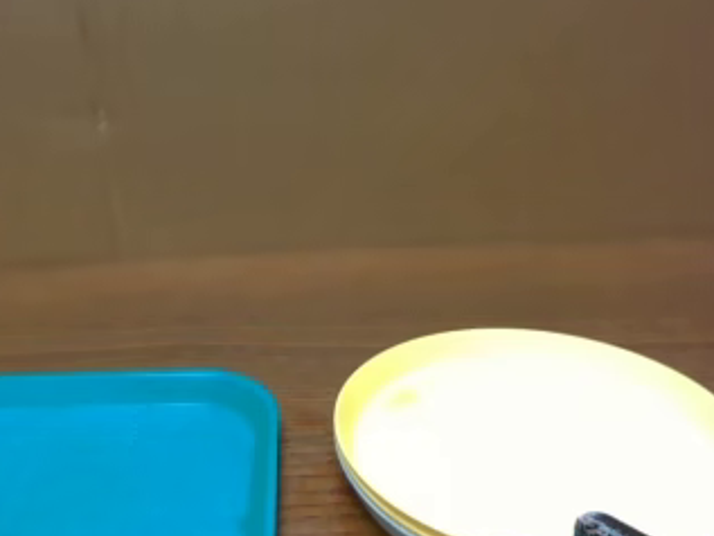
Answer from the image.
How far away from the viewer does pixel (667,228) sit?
Roughly 25.9 inches from the viewpoint.
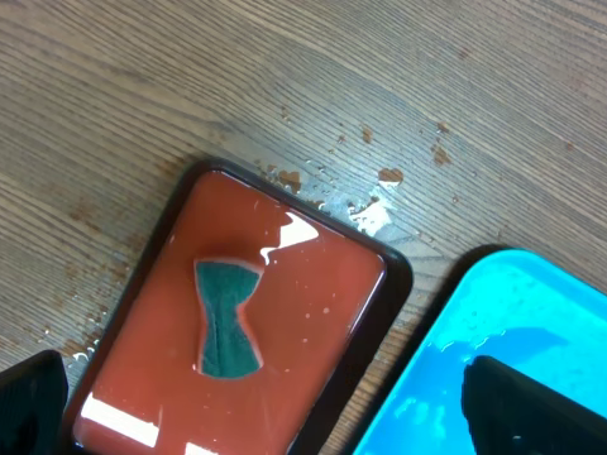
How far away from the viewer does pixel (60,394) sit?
Roughly 3.5 inches from the viewpoint.
